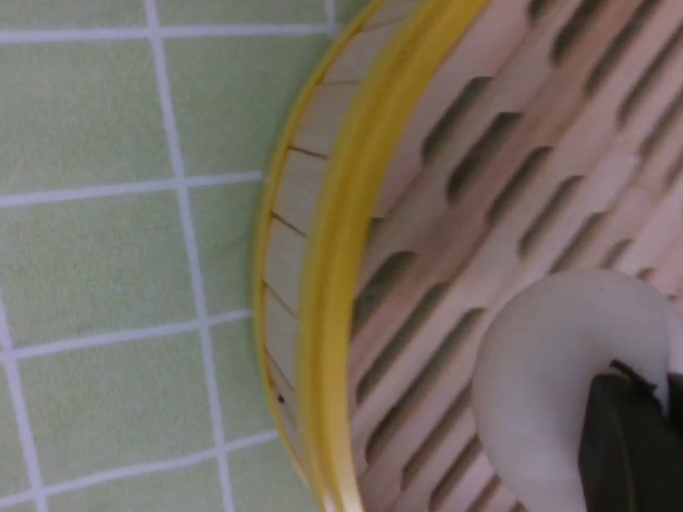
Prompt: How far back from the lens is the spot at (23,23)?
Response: 16.5 centimeters or so.

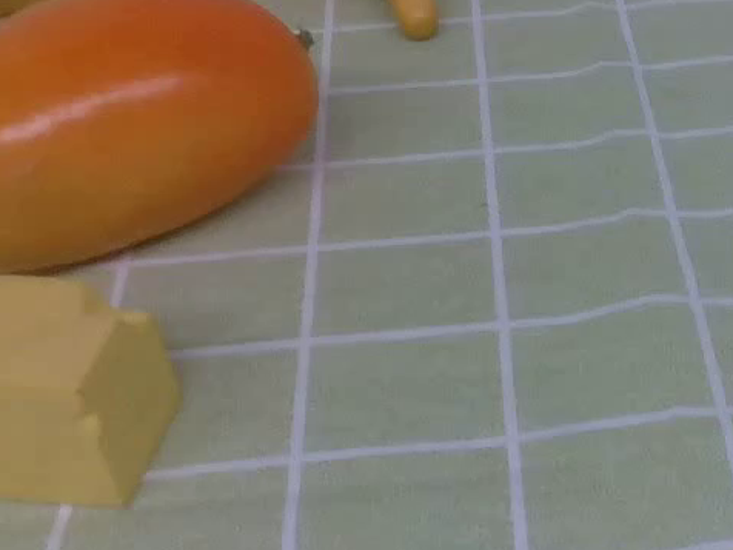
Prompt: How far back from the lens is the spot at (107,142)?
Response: 36.9 centimeters or so.

